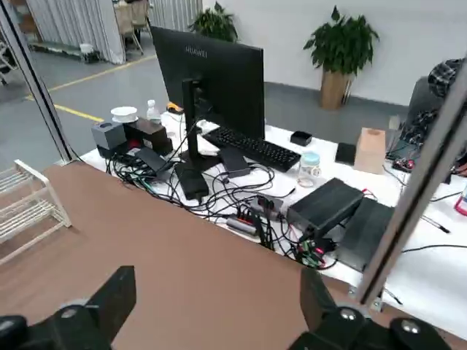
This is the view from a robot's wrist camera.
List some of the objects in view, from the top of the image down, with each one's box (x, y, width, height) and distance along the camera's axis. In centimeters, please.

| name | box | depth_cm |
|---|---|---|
| green potted plant | [304, 6, 75, 103] | 285.1 |
| black computer monitor | [151, 27, 114, 136] | 93.9 |
| white plastic bottle | [146, 100, 15, 23] | 124.5 |
| gray box | [91, 121, 36, 29] | 112.0 |
| black keyboard | [203, 127, 98, 45] | 117.6 |
| brown cardboard box | [354, 128, 31, 46] | 107.4 |
| black power adapter | [134, 147, 38, 29] | 106.3 |
| black power adapter | [218, 147, 32, 31] | 111.2 |
| clear plastic jar | [298, 152, 23, 35] | 98.6 |
| white wire rack | [0, 160, 71, 105] | 80.9 |
| black power adapter | [174, 163, 35, 40] | 98.9 |

